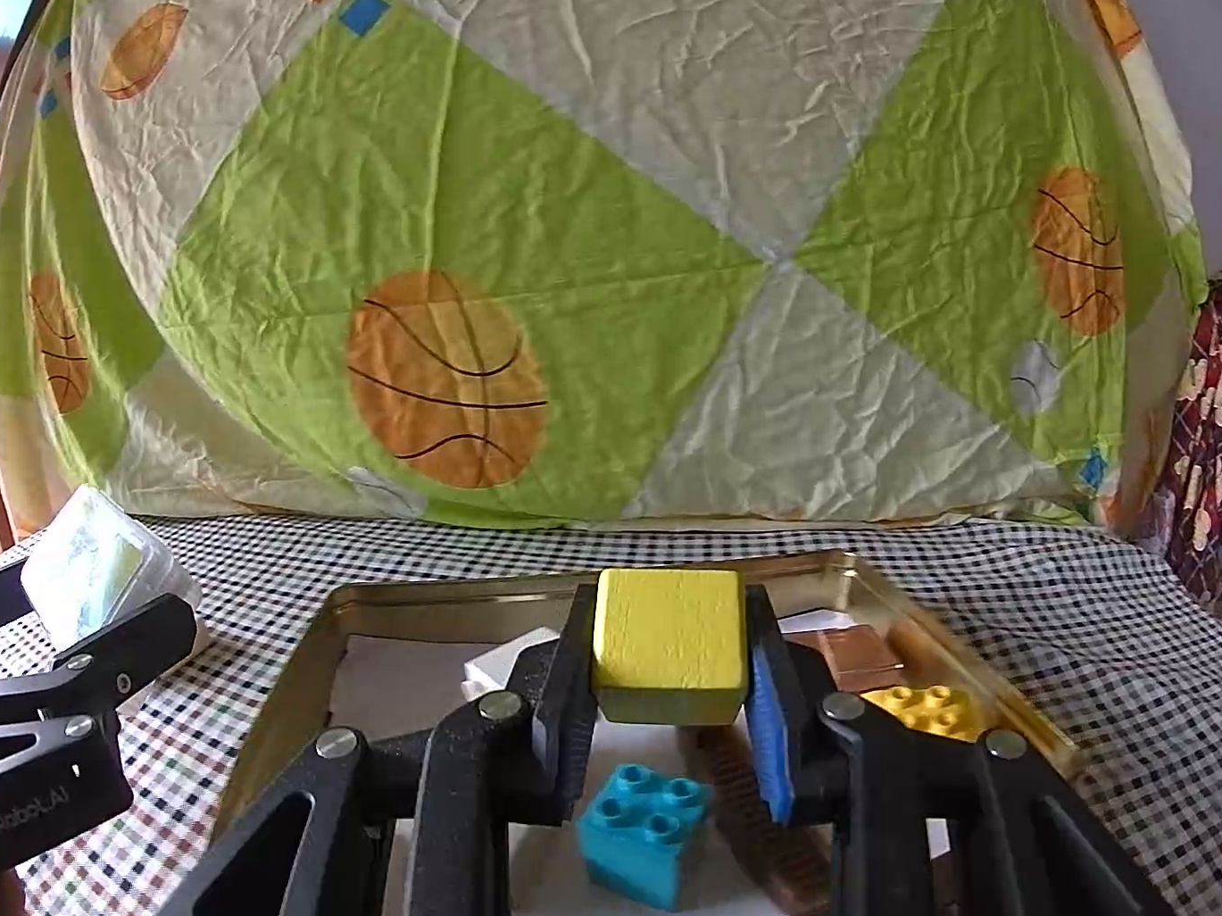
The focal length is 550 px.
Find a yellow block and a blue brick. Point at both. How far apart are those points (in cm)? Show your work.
Yellow block: at (668, 641), depth ≈ 9.9 cm
Blue brick: at (645, 833), depth ≈ 13.1 cm
Difference across the image ≈ 7.3 cm
Depth difference = 13.1 - 9.9 = 3.2 cm
Distance = √(difference across the image² + depth difference²) = √(7.3² + 3.2²) = 8.0 cm
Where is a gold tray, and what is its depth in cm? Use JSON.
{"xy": [446, 592], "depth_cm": 25.8}
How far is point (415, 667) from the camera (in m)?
0.249
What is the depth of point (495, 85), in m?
0.314
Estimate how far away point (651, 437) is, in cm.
39.6
